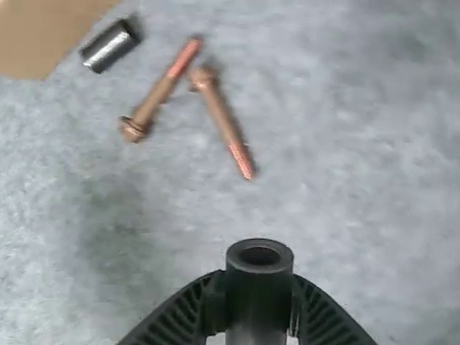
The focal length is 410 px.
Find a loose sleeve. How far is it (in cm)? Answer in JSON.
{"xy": [110, 46], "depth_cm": 25.3}
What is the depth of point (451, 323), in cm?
25.4
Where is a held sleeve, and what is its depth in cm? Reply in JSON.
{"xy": [256, 313], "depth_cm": 11.1}
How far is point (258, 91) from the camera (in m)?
0.254
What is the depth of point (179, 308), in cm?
10.1
